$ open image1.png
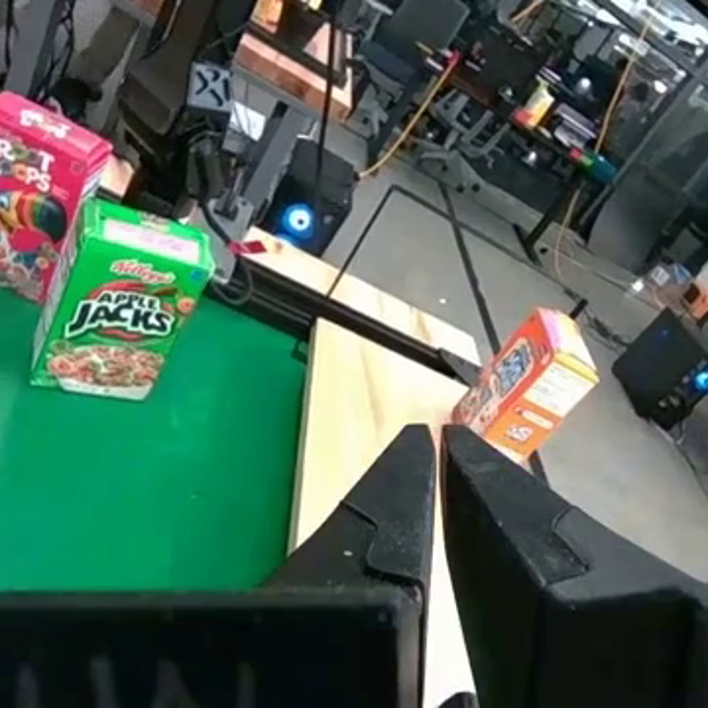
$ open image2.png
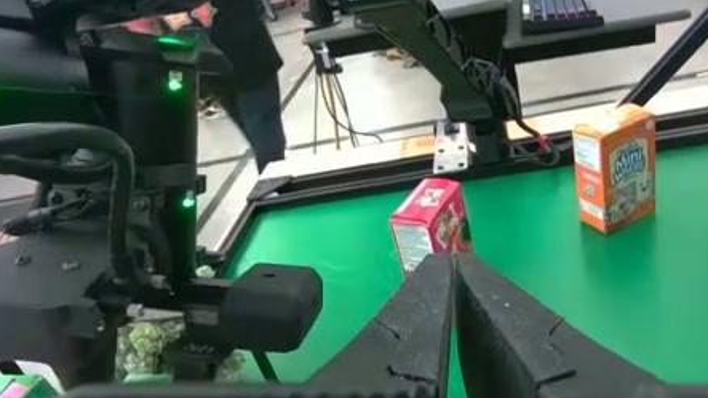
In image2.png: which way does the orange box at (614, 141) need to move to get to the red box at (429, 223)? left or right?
left
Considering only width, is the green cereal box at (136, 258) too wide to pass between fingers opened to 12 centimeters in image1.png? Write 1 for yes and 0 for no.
0
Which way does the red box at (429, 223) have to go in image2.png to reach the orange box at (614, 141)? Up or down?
up
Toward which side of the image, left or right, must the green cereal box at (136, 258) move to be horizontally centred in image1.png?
right
